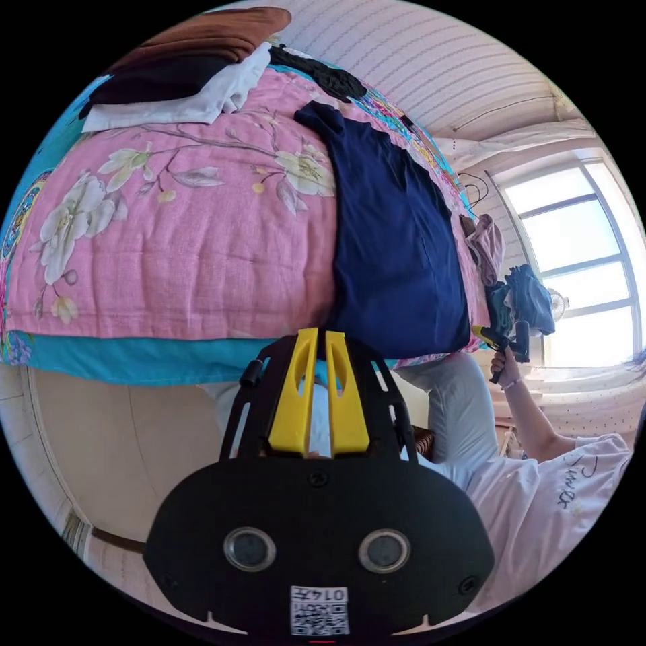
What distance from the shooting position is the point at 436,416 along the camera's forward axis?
448 millimetres

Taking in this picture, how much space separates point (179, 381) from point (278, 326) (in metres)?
0.137

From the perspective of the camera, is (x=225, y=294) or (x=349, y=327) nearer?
(x=225, y=294)

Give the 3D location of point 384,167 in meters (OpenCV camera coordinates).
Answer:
(0.143, -0.386, 0.340)

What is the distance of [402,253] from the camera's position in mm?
291

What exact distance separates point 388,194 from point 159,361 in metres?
0.455

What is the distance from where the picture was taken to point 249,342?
179mm

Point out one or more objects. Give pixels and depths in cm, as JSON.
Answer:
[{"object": "shirt", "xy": [397, 255], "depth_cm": 28.1}]

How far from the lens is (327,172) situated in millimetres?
223

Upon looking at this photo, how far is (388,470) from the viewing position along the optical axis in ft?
0.153

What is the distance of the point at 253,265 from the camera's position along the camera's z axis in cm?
16.6

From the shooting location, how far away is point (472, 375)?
1.494ft

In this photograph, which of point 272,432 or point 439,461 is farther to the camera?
point 439,461

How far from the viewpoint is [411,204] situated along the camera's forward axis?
0.358m

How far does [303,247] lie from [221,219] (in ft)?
0.304

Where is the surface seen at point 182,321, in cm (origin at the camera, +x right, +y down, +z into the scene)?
(-12.4, -0.7, 13.8)

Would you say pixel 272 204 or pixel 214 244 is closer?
pixel 214 244

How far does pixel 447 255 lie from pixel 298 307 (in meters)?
0.452
